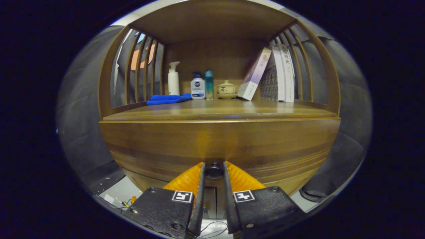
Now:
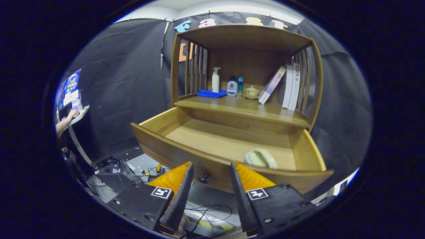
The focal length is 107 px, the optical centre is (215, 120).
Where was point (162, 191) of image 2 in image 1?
on the gripper
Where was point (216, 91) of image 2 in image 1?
[175, 93]
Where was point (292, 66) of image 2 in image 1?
[277, 47]
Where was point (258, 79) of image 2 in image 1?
[232, 72]
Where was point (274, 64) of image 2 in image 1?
[250, 52]
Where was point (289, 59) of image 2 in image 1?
[266, 46]
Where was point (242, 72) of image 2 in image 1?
[210, 66]
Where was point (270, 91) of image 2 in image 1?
[256, 80]
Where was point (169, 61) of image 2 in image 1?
[126, 72]
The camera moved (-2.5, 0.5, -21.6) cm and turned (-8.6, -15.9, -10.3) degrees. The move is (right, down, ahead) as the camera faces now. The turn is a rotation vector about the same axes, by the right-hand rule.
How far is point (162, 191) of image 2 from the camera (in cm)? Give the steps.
Same point in image 1: it moves with the camera, so can't triangulate
Depth by eye ≈ 5.8 cm
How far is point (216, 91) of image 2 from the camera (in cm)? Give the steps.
Same point in image 1: (175, 93)
Lens distortion: too large to triangulate
Depth by eye ≈ 60.9 cm
